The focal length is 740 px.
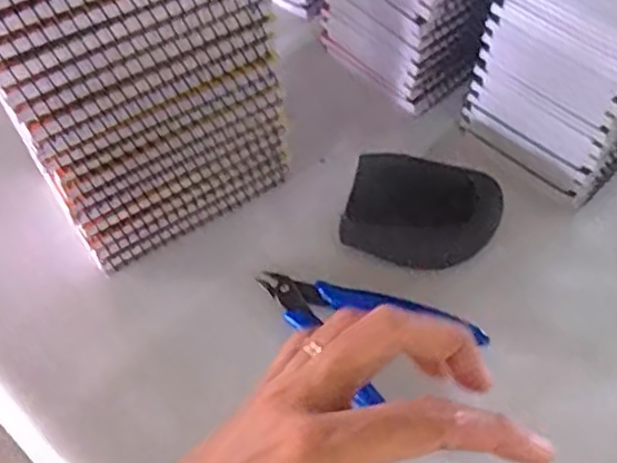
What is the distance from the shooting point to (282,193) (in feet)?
1.479

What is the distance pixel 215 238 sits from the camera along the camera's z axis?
43.5 cm

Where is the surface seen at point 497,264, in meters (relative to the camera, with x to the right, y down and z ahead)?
(0.107, 0.019, 0.426)

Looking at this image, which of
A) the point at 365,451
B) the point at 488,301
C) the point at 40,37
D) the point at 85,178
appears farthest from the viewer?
the point at 488,301

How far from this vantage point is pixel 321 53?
530mm

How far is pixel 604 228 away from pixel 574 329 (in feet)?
0.229

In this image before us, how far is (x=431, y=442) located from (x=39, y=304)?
266mm

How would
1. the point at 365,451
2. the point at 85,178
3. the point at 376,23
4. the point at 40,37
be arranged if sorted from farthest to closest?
the point at 376,23
the point at 85,178
the point at 40,37
the point at 365,451

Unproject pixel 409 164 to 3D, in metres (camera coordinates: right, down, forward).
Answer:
(0.059, -0.039, 0.434)

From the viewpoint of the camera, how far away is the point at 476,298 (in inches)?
16.23

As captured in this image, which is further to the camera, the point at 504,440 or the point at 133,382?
the point at 133,382

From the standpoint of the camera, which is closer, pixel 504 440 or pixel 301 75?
pixel 504 440

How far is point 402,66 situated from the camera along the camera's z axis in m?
0.465

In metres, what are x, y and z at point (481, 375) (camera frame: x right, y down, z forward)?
(0.061, 0.051, 0.265)

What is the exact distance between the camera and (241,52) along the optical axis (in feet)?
1.181

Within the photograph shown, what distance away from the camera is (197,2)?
12.69 inches

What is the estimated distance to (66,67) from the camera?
0.310 m

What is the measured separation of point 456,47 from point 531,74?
5.9 centimetres

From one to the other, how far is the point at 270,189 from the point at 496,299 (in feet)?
0.485

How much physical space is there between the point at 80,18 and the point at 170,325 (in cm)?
17.3

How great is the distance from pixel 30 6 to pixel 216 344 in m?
0.198

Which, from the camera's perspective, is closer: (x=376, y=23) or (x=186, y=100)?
(x=186, y=100)

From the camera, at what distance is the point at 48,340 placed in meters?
0.408
